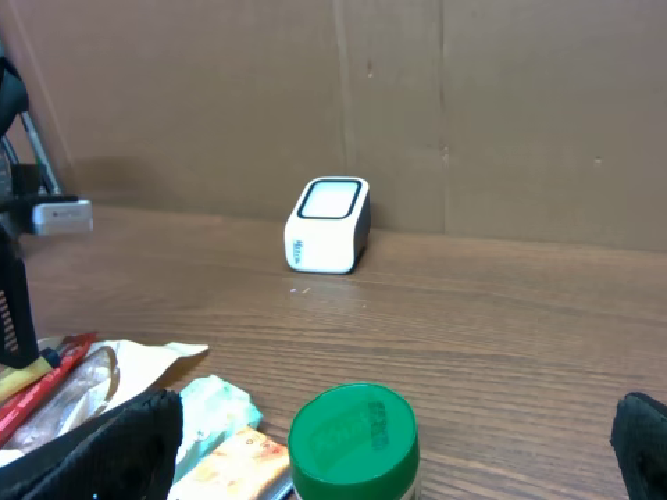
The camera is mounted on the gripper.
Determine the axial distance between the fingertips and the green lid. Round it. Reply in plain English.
Approx. 9 cm.
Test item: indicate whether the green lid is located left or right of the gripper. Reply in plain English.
Should be left.
